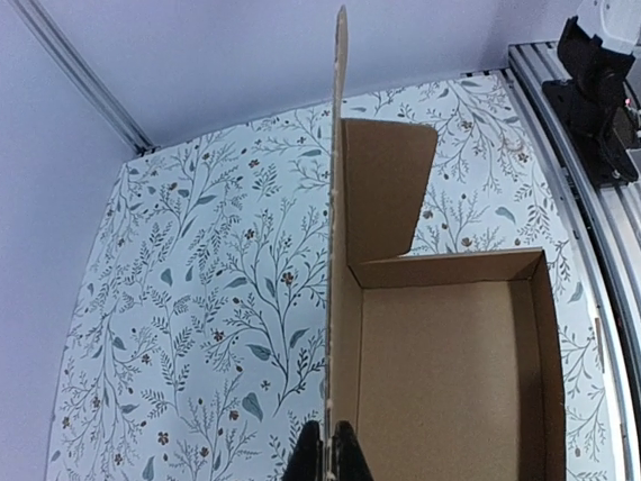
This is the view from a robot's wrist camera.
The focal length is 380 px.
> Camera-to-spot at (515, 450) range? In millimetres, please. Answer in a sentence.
That's 274 millimetres.
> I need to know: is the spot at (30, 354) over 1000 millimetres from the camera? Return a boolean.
false
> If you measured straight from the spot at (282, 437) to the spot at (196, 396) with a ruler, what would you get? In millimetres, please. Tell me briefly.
Looks like 117 millimetres.
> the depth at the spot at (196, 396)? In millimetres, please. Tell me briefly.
Depth: 398 millimetres.
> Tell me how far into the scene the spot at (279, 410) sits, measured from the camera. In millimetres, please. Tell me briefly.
Close to 364 millimetres.
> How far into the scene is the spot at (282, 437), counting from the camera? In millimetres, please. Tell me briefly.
Estimated at 348 millimetres.
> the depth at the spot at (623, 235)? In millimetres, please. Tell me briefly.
Approximately 335 millimetres.
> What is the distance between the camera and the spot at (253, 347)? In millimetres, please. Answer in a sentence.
I'd estimate 410 millimetres.
